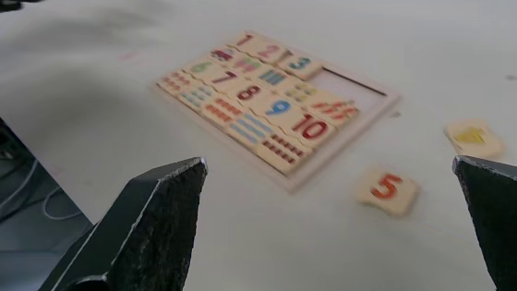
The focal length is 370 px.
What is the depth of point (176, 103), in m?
0.321
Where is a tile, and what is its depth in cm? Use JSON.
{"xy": [389, 191], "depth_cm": 22.9}
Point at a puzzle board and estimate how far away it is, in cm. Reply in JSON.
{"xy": [280, 105], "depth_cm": 30.0}
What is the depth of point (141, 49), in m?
0.402
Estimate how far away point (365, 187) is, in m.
0.234
